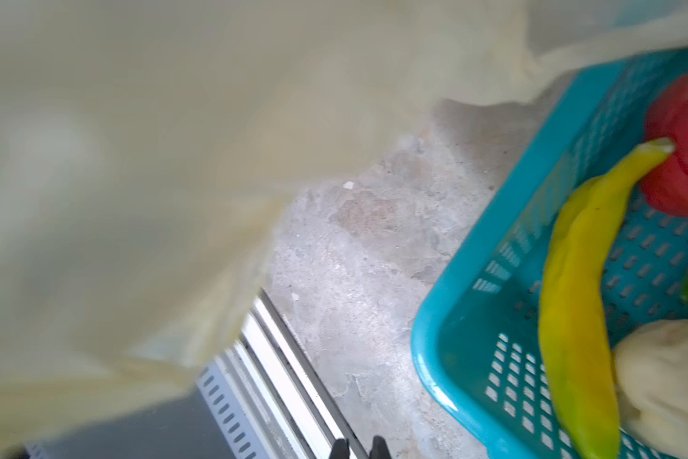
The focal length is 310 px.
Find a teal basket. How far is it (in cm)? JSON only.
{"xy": [477, 355], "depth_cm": 17.6}
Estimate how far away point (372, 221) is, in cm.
27.6
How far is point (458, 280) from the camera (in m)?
0.15
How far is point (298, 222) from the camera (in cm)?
30.4
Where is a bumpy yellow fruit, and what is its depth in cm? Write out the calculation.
Position in the image: (572, 334)
Edges: (568, 431), (617, 164)
Apparent size = √((617 - 568)² + (431 - 164)²) = 271 px
True size ≈ 13.8 cm
Distance from the camera = focal length · true size / apparent size = 310 · 13.8 / 271 = 15.8 cm
